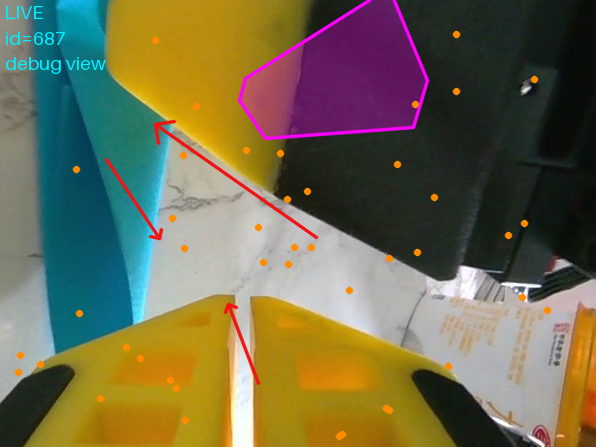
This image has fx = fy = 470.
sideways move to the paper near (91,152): Left by 4 cm.
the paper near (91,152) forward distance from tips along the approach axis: 3 cm.
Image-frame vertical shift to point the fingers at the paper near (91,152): Up.
